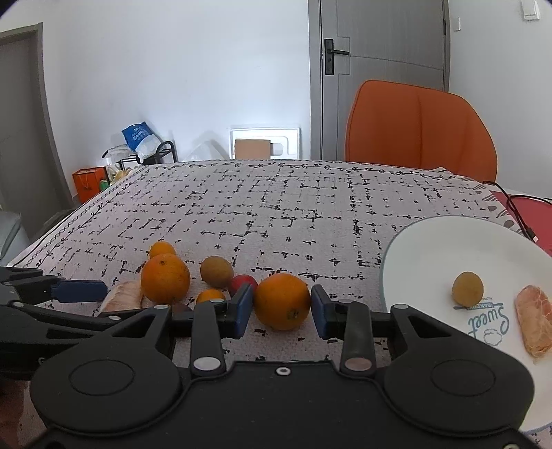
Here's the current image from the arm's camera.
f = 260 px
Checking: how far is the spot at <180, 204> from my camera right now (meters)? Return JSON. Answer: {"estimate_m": 0.328}
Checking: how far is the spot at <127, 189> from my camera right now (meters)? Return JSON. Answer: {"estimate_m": 0.390}
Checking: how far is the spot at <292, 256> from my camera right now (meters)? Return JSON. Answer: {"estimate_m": 0.231}
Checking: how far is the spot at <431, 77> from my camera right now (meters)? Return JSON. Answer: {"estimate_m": 1.214}
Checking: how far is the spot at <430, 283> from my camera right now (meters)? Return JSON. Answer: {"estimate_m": 0.180}
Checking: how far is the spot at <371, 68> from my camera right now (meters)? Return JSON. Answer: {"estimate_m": 1.273}
